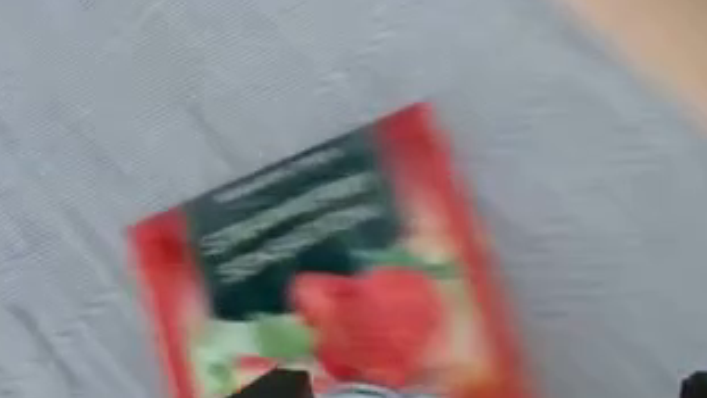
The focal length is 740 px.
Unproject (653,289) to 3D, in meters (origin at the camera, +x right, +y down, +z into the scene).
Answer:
(0.053, 0.016, 0.125)

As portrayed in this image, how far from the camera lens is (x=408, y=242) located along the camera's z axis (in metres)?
0.135

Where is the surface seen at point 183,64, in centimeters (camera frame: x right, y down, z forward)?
(-3.6, -2.8, 16.5)

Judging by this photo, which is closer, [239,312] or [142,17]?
[239,312]

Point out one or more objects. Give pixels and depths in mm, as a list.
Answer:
- red tea sachet (339, 330): 131 mm

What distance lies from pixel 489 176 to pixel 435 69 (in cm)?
2.6

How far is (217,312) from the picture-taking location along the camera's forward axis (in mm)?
141

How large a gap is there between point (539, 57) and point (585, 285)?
0.154 ft

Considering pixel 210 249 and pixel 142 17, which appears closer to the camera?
pixel 210 249

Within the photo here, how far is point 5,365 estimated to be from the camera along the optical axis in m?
0.150

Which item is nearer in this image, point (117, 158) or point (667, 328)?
point (667, 328)

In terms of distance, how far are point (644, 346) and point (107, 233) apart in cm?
10.7

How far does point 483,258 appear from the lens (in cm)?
13.1

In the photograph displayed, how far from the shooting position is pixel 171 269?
0.483 feet

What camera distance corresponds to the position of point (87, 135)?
164 mm

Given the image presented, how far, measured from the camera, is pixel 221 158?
15.5 centimetres

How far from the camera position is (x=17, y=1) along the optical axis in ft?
0.595
